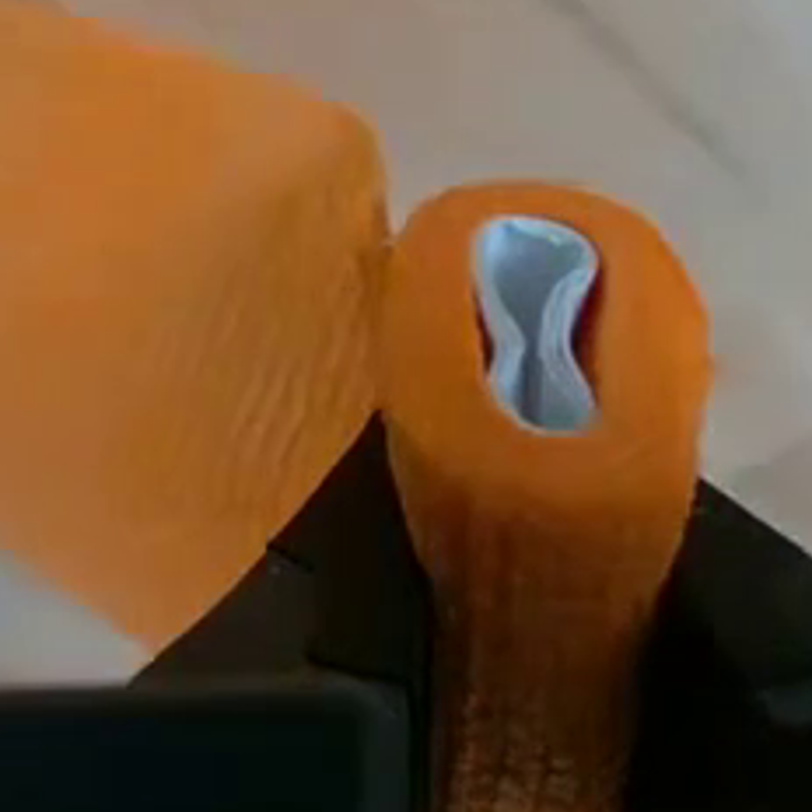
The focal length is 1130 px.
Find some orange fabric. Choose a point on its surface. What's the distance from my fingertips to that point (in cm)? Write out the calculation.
Where the fingertips would meet: at (501, 453), depth: about 10.9 cm
Orange fabric: at (544, 512), depth: about 7.0 cm
Forward = object depth - fingertip depth = 7.0 - 10.9 = -3.9 cm
Right of the fingertips: about -0.1 cm
Down from the fingertips: about -0.3 cm
Total distance = sqrt(forward^2 + right^2 + down^2) = sqrt((-3.9)^2 + (-0.1)^2 + (-0.3)^2) = 3.9 cm
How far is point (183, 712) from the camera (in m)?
0.035
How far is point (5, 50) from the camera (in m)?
0.189
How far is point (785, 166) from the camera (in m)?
0.188
